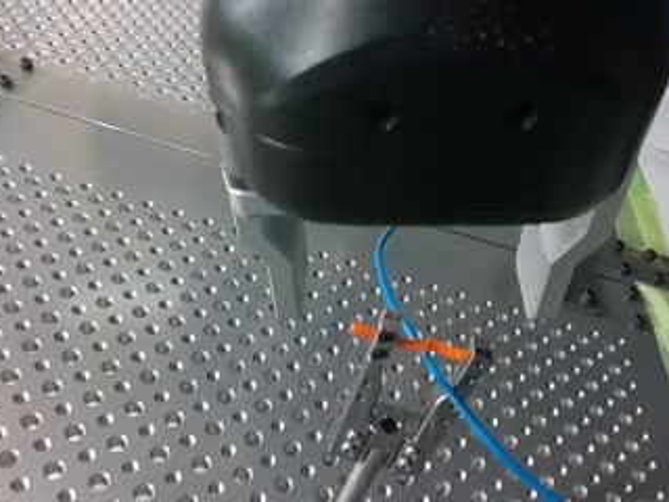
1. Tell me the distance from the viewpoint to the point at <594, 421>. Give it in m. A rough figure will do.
0.38 m
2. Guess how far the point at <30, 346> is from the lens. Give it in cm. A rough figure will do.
33 cm
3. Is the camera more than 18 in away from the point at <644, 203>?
yes
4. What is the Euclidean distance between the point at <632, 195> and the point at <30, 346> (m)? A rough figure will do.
0.53 m
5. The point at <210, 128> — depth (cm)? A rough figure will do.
51 cm
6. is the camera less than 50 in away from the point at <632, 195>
yes
